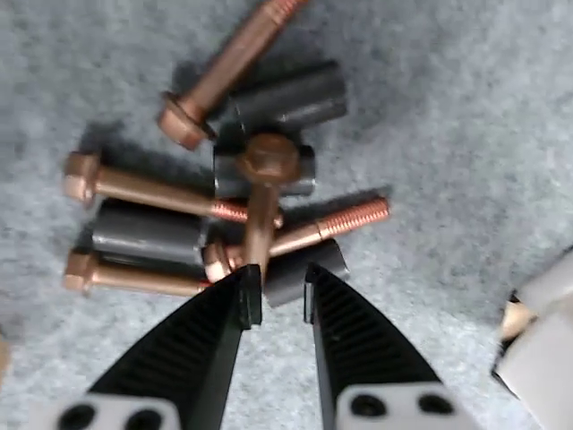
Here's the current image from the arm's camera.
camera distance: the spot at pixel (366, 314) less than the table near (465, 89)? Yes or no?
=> Yes
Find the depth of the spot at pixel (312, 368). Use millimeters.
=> Close to 202 mm.
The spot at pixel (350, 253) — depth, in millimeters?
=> Its depth is about 176 mm.
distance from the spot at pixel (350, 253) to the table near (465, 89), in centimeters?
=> That's roughly 7.8 cm.
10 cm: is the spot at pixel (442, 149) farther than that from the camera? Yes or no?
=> Yes
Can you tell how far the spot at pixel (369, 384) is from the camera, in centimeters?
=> Somewhere near 8.1 cm.
